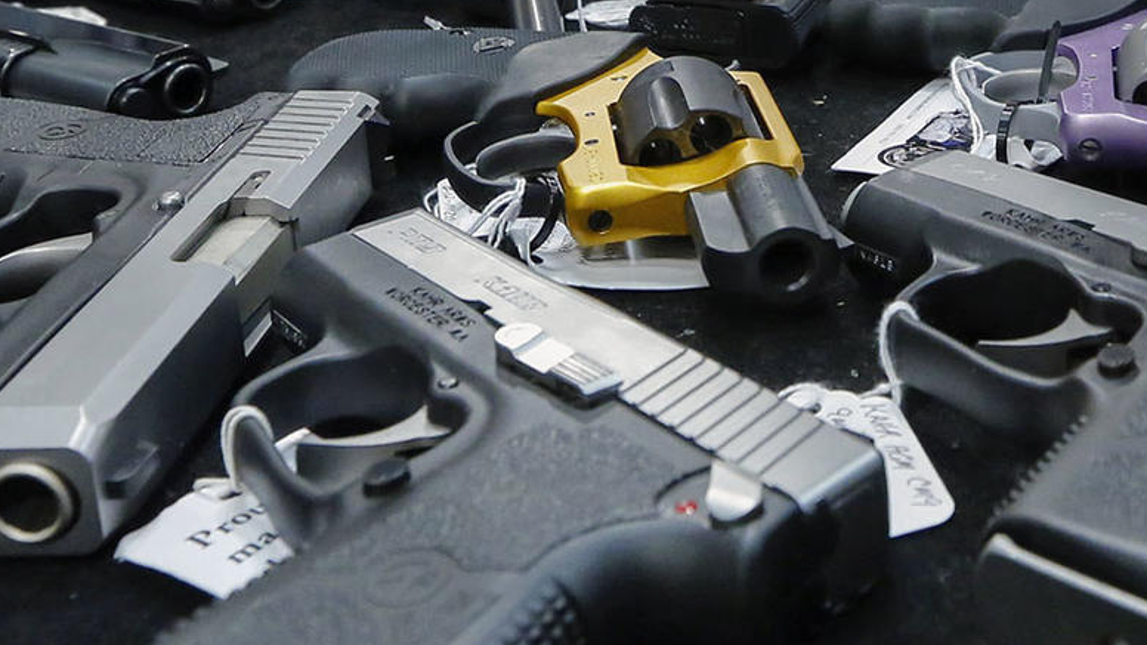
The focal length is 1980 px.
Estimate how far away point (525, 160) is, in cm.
45.1
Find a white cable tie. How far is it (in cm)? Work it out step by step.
Location: (965, 96)
Edges: (961, 55), (976, 153)
Size in the image = sqrt((976 - 961)**2 + (153 - 55)**2) = 99 px
Real size ~ 2.4 cm
Distance = focal length * real size / size in the image = 1980 * 2.4 / 99 = 48.0 cm
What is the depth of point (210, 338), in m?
0.387
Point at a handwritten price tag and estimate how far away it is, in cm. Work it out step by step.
Location: (893, 447)
Edges: (819, 386), (945, 521)
Size in the image = sqrt((945 - 819)**2 + (521 - 386)**2) = 185 px
Real size ~ 3.5 cm
Distance = focal length * real size / size in the image = 1980 * 3.5 / 185 = 37.5 cm
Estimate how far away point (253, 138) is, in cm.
43.2
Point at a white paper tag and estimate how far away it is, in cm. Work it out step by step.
Location: (933, 136)
Edges: (832, 166), (1057, 148)
Size in the image = sqrt((1057 - 832)**2 + (166 - 148)**2) = 226 px
Real size ~ 5.5 cm
Distance = focal length * real size / size in the image = 1980 * 5.5 / 226 = 48.2 cm
